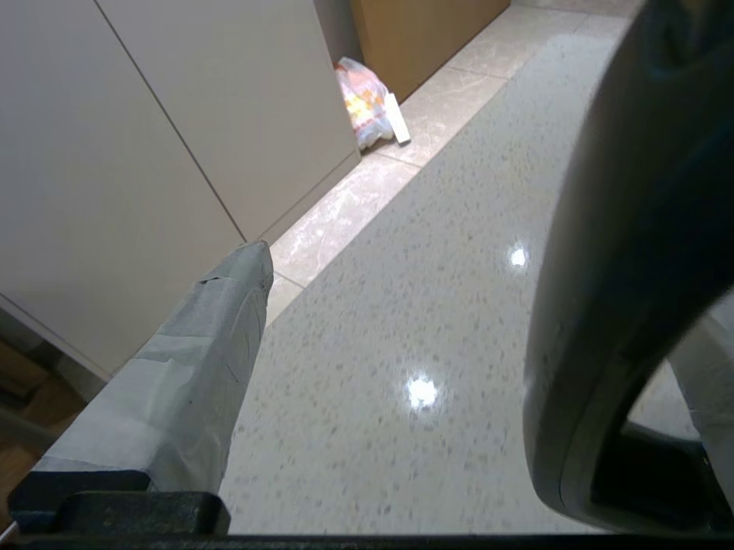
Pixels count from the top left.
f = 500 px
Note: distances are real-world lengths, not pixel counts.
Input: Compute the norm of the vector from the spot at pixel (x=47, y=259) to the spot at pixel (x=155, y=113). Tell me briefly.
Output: About 42 centimeters, straight-line.
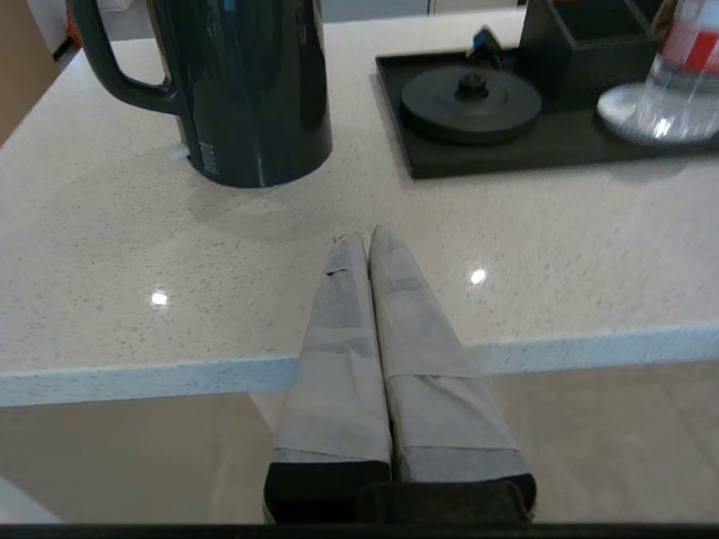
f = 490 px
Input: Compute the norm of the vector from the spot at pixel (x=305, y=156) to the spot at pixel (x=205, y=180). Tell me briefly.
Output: About 10 centimeters, straight-line.
